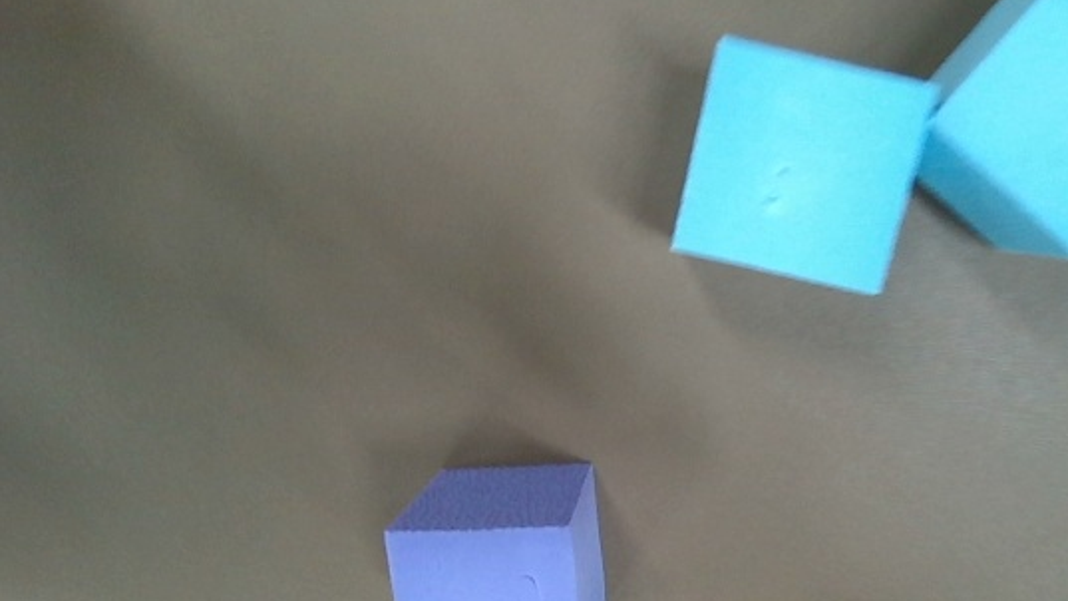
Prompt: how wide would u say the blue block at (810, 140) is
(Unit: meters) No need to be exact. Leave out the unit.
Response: 0.06

